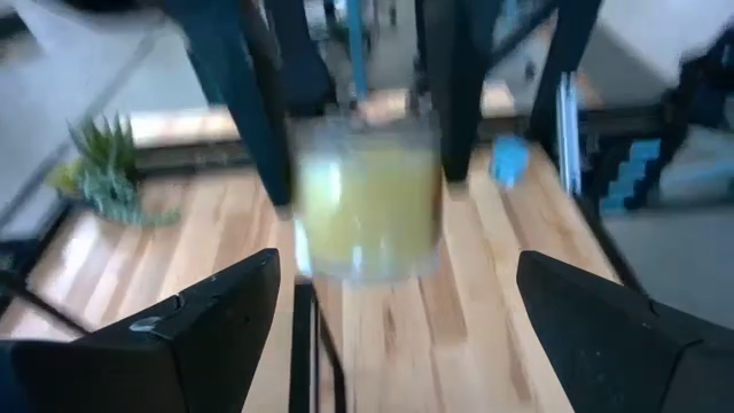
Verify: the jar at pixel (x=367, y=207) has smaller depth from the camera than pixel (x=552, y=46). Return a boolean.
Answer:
True
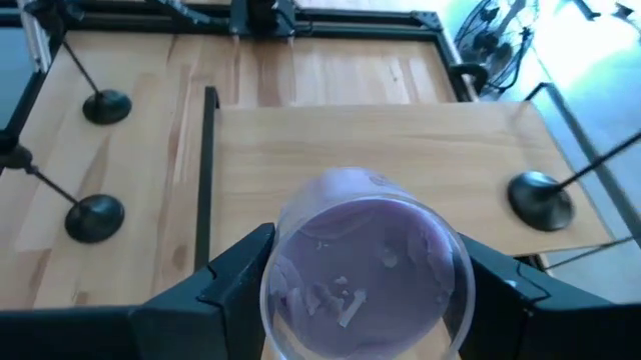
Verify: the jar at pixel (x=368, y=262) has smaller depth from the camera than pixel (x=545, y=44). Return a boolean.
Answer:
True
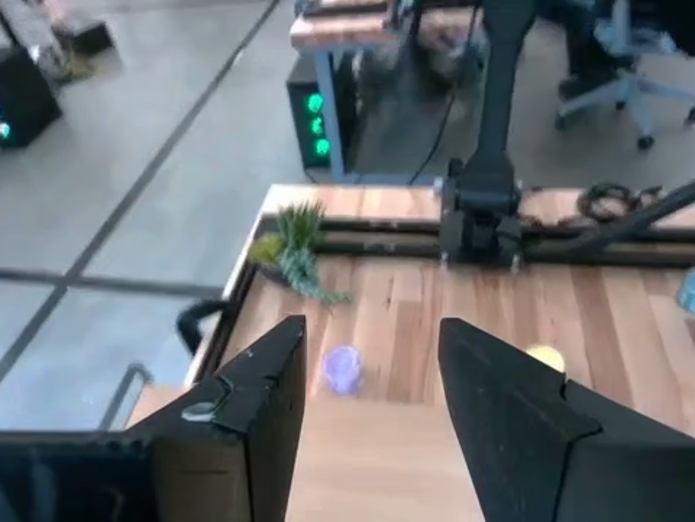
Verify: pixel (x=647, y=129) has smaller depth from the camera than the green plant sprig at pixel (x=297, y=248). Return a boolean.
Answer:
False
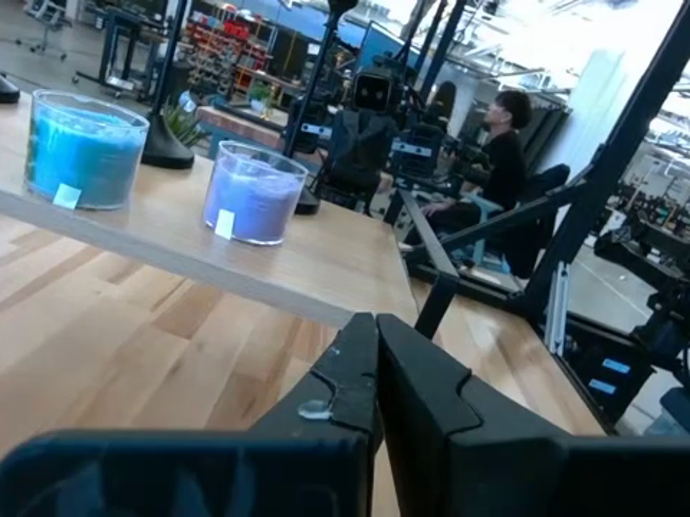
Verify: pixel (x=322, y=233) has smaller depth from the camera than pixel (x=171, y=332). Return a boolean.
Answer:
True
